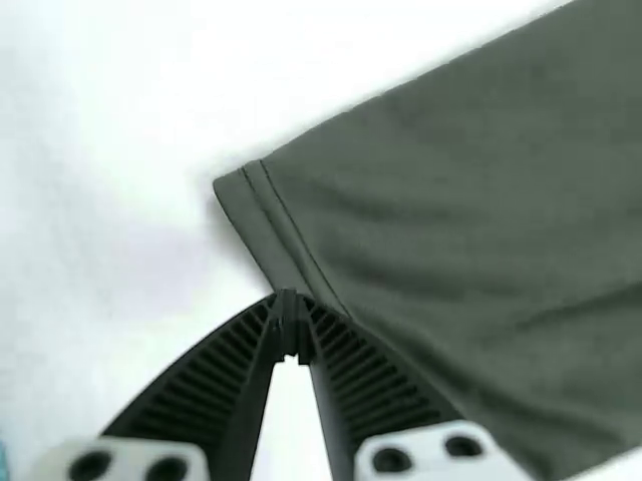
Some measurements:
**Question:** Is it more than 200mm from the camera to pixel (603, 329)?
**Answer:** no

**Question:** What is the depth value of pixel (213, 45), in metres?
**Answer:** 0.158m

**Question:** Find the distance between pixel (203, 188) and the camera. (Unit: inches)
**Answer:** 6.6in

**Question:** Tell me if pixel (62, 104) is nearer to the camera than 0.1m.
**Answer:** no

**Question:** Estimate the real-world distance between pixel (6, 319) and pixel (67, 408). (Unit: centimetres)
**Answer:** 4.5cm

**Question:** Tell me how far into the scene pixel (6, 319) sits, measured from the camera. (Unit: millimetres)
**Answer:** 186mm

